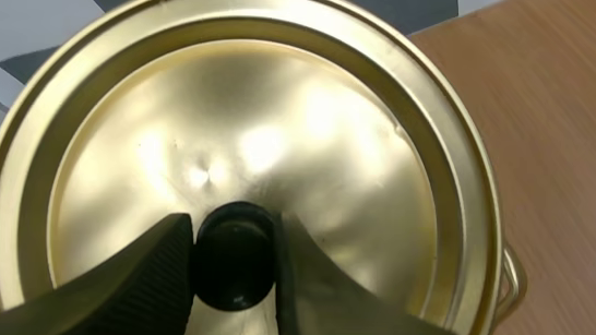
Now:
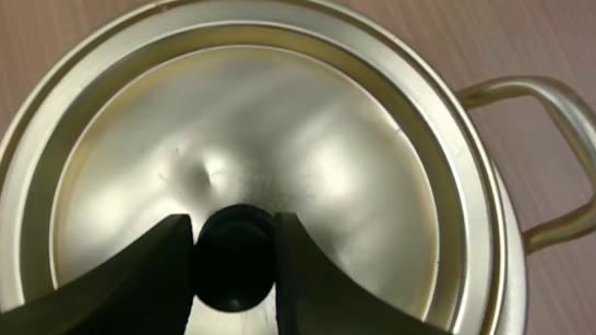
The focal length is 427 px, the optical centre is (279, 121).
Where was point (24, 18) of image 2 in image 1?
hidden
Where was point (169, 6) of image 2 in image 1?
moved
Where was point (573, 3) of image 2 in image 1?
[539, 178]
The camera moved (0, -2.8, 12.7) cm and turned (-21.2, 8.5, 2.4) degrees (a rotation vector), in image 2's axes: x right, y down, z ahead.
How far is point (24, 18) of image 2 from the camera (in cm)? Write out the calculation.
In image 1: hidden, so can't triangulate
Depth by eye ~ 26.1 cm
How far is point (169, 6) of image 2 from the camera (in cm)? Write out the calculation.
In image 1: it moved, so can't triangulate
Depth by eye ~ 15.0 cm
